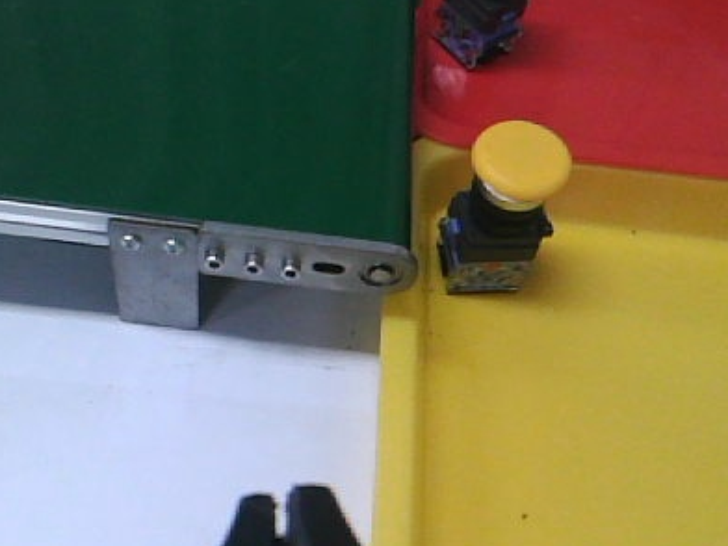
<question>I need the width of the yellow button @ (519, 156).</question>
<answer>approximately 1.4 inches</answer>
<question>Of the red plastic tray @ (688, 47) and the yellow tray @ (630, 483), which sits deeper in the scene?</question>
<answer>the red plastic tray</answer>
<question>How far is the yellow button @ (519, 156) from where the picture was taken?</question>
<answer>approximately 13.6 inches</answer>
